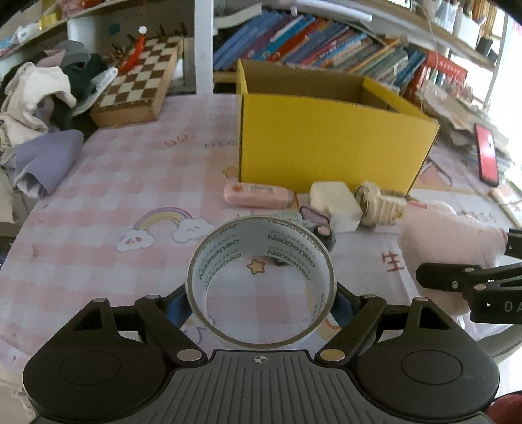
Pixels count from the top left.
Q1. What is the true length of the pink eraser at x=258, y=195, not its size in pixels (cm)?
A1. 7.3 cm

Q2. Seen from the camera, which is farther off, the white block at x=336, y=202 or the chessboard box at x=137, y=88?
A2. The chessboard box

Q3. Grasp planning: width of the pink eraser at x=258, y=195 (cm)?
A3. 2.5 cm

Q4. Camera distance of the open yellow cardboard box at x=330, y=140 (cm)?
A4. 22.9 cm

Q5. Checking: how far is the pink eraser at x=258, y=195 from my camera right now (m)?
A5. 0.249 m

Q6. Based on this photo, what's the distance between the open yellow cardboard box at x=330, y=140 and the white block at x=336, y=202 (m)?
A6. 0.063 m

